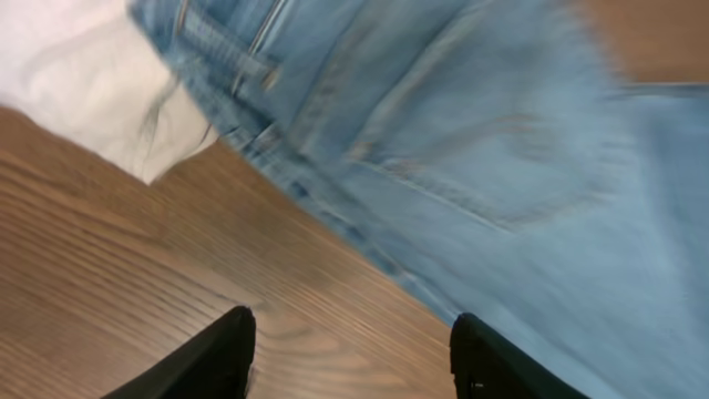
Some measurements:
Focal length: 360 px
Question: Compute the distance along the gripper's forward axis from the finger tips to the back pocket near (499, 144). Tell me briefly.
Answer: The back pocket near (499, 144): 18.5 cm.

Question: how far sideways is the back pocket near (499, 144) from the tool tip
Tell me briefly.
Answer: About 10.6 cm to the right.

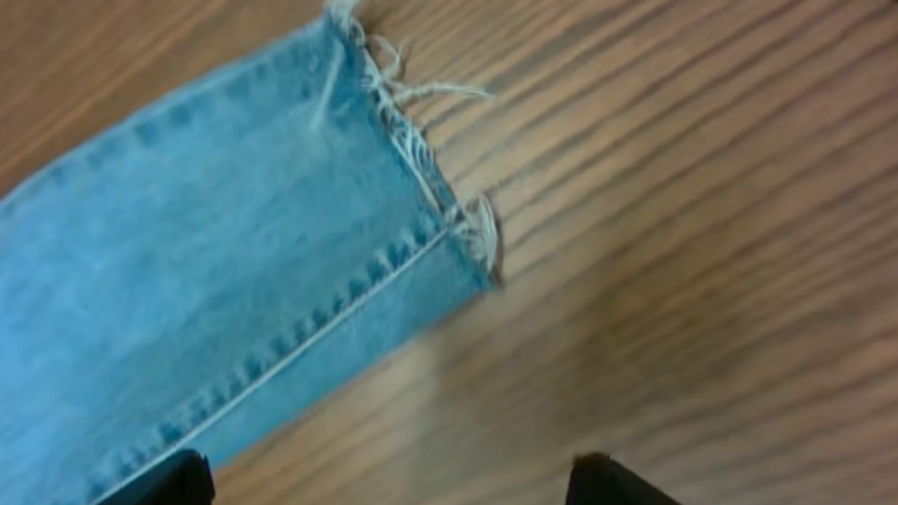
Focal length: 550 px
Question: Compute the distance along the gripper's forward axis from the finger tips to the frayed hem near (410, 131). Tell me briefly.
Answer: The frayed hem near (410, 131): 12.8 cm.

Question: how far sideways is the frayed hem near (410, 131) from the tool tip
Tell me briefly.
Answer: About 0.7 cm to the right.

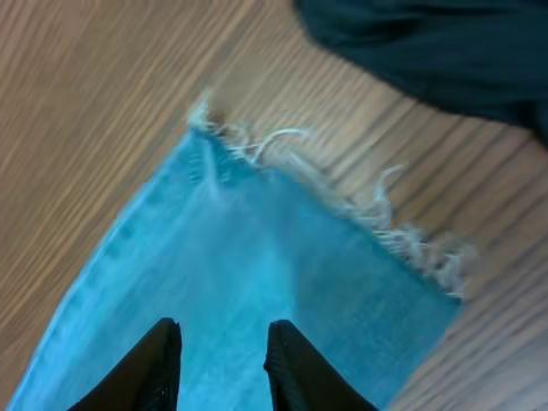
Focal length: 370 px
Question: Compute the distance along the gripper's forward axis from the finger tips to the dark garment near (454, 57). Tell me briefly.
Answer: The dark garment near (454, 57): 9.2 cm.

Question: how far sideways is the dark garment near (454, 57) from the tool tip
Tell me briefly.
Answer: About 9.5 cm to the right.

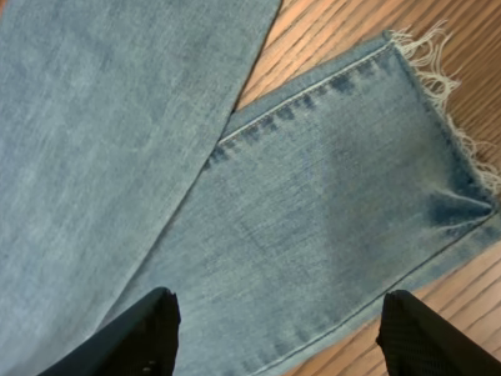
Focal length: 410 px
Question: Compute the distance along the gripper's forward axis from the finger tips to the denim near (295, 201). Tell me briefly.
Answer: The denim: 13.6 cm.

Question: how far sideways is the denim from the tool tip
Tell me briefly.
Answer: About 0.9 cm to the right.

